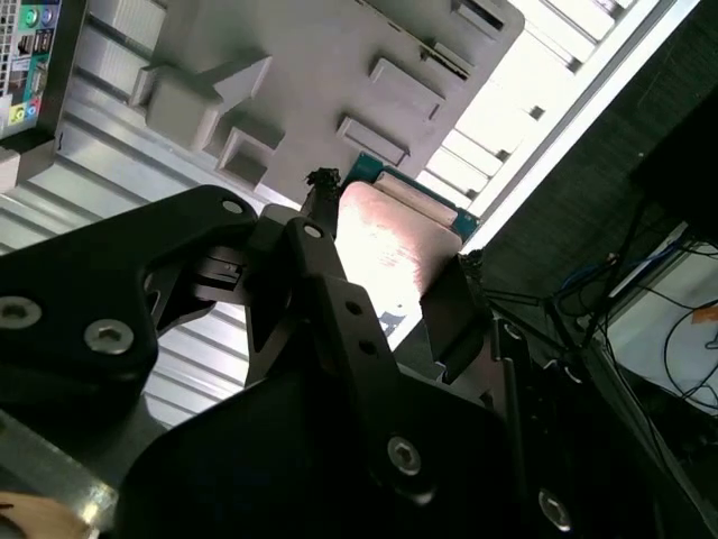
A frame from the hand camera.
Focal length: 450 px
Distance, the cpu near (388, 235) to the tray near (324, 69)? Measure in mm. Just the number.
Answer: 229
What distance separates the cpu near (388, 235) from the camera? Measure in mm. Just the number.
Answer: 142
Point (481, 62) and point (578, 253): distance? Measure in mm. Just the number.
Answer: 1182
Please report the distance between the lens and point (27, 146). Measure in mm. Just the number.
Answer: 325
